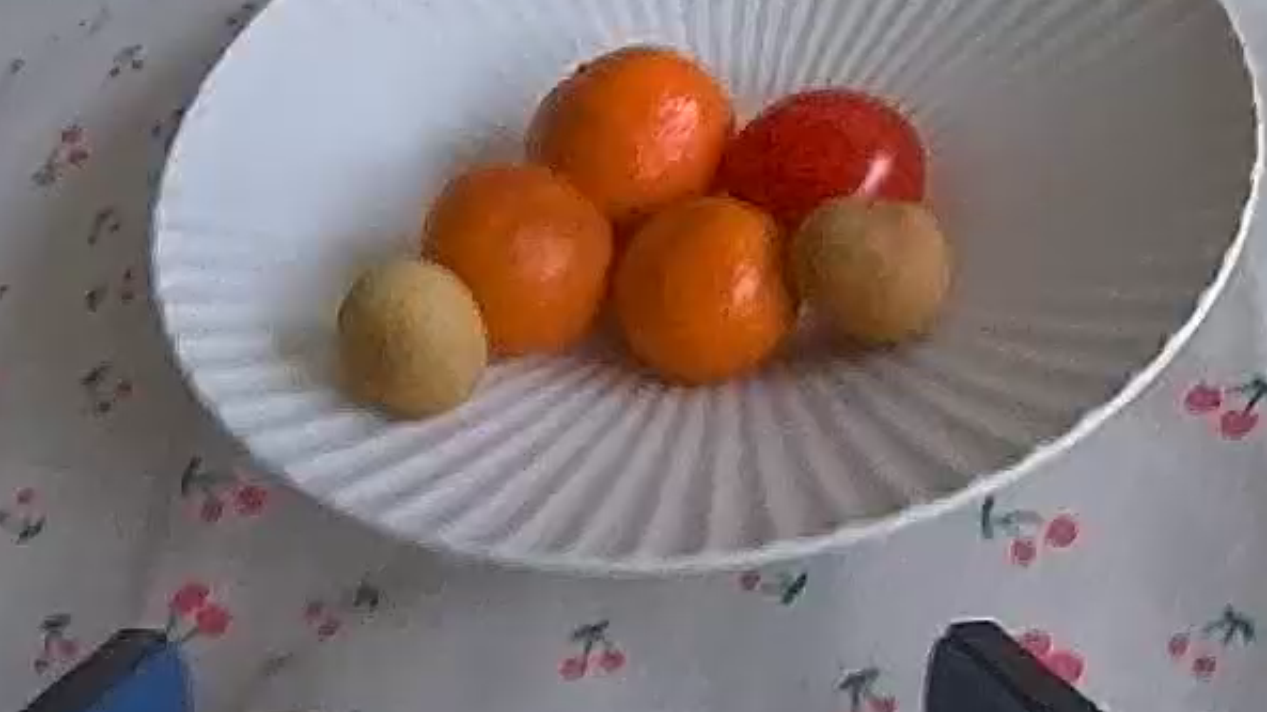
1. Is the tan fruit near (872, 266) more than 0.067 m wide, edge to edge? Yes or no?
no
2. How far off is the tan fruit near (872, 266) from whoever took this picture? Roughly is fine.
0.27 m
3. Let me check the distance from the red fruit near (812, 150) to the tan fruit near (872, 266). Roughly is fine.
0.03 m
